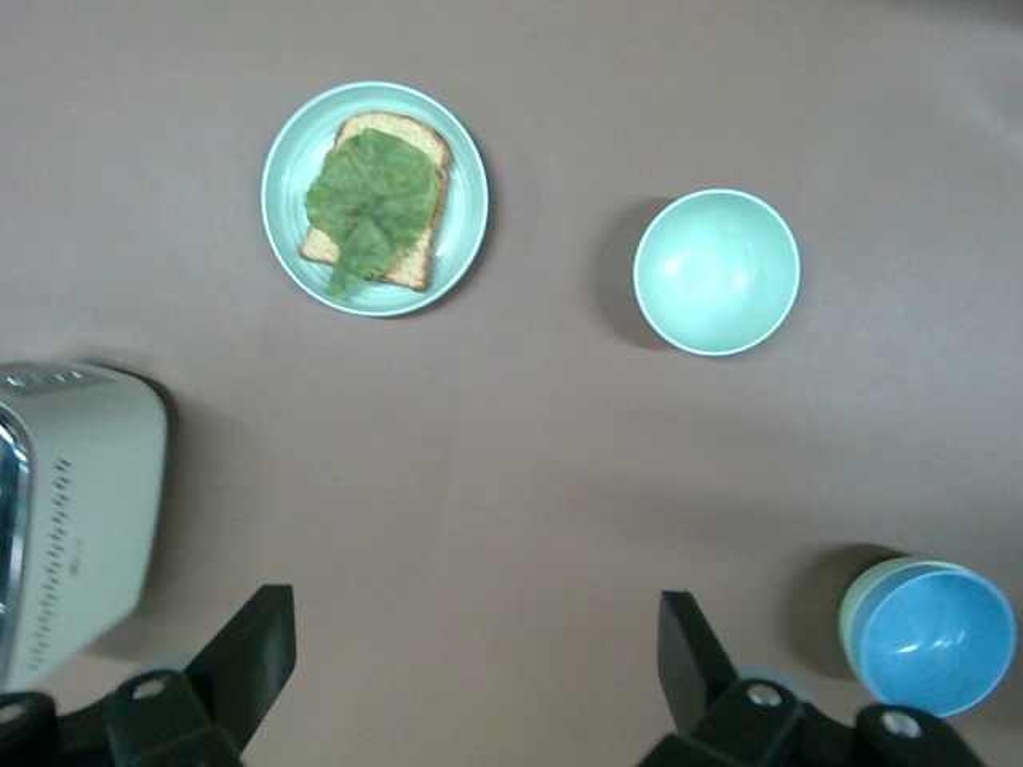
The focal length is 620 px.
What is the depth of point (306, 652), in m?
0.614
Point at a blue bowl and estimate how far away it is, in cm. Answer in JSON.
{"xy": [929, 638], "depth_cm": 56.5}
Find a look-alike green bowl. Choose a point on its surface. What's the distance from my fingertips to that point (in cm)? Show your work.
Where the fingertips would meet: pixel (477, 624), depth ≈ 16.4 cm
Look-alike green bowl: pixel (715, 272), depth ≈ 54.6 cm
Forward = object depth − fingertip depth = 54.6 − 16.4 = 38.2 cm
Right of the fingertips ≈ 18.6 cm
Down from the fingertips ≈ -16.6 cm
Total distance = √(forward² + right² + down²) = √(38.2² + 18.6² + (-16.6)²) = 45.6 cm
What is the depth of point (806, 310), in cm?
55.7
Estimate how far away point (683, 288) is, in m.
0.549
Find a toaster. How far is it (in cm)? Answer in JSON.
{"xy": [83, 427], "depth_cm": 47.2}
